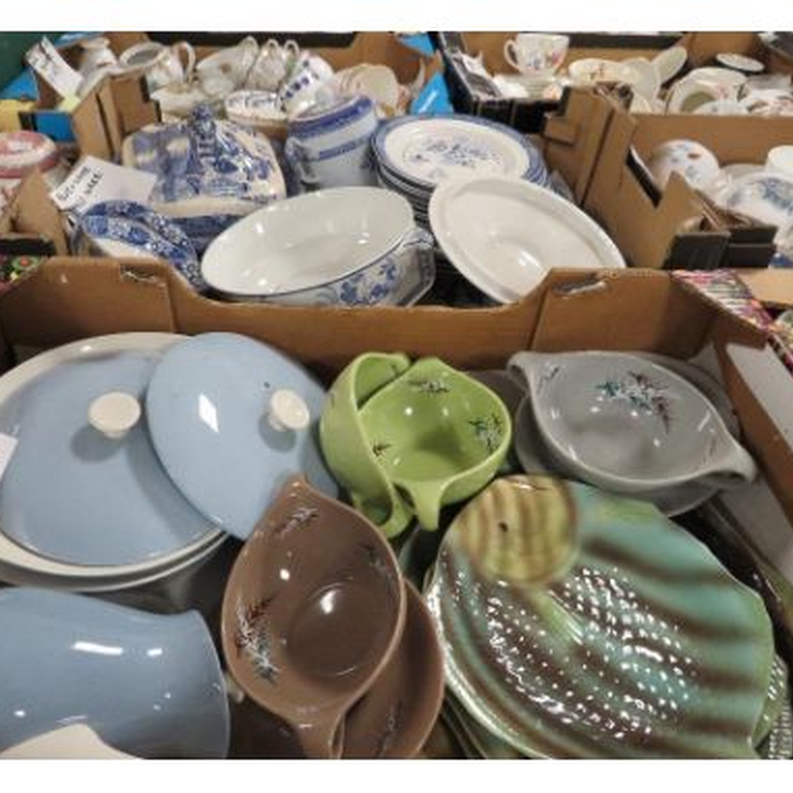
Work out how long the white ceramic bowl seen at (630,422) is.
[A] 437 millimeters
[B] 201 millimeters
=> [B] 201 millimeters
Actual length of the brown ceramic dish seen at (312,613), please.
[A] 272 millimeters
[B] 166 millimeters
=> [B] 166 millimeters
In this image, is the green swirled plate seen at (596,625) narrower than 600 millimeters?
[A] Yes
[B] No
=> [A] Yes
I'm wondering whether the brown ceramic dish seen at (312,613) is less wide than 300 millimeters.
[A] Yes
[B] No
=> [A] Yes
Nearer to camera: the blue and white soup bowl seen at (324,252), or the green swirled plate seen at (596,625)?
[A] the blue and white soup bowl
[B] the green swirled plate
=> [B] the green swirled plate
